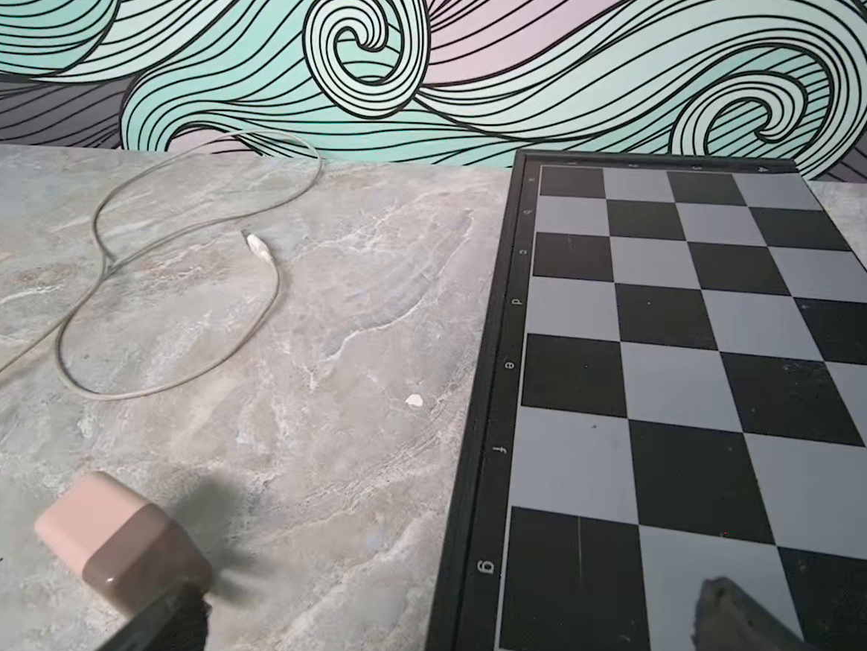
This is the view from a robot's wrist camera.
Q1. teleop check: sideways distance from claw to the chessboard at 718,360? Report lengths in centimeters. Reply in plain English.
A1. 11.1 centimeters right to line up with the chessboard at 718,360.

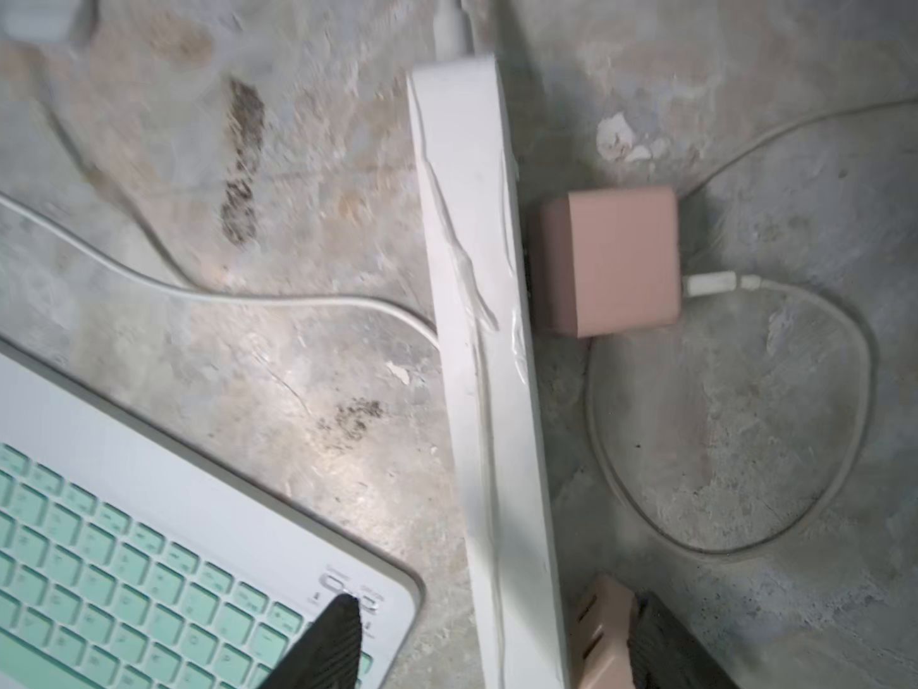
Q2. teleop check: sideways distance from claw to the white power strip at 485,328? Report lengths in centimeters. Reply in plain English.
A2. 0.1 centimeters left to line up with the white power strip at 485,328.

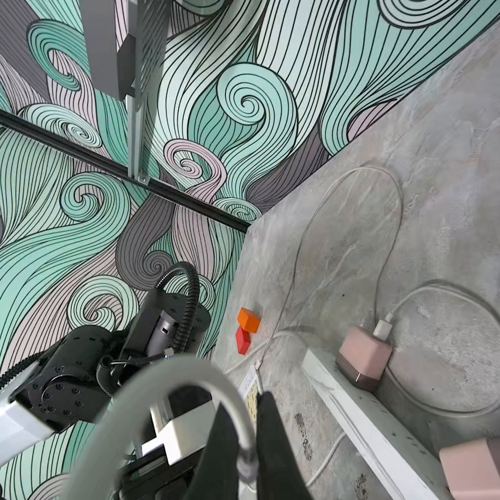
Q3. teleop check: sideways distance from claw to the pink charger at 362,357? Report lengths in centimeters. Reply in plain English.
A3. 11.1 centimeters right to line up with the pink charger at 362,357.

